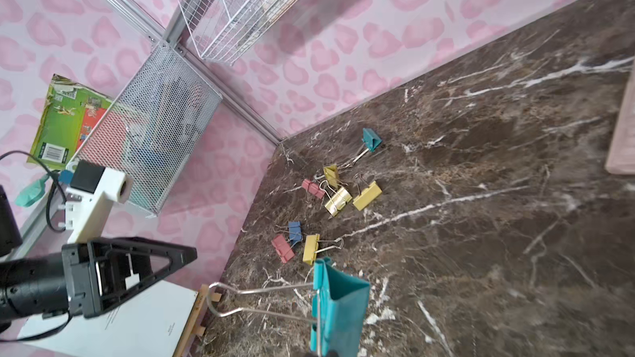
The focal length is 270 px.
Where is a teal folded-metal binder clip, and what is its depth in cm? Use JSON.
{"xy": [338, 307], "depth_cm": 11.5}
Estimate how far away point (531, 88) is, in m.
0.356
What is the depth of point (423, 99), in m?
0.498
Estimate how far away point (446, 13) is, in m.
0.467
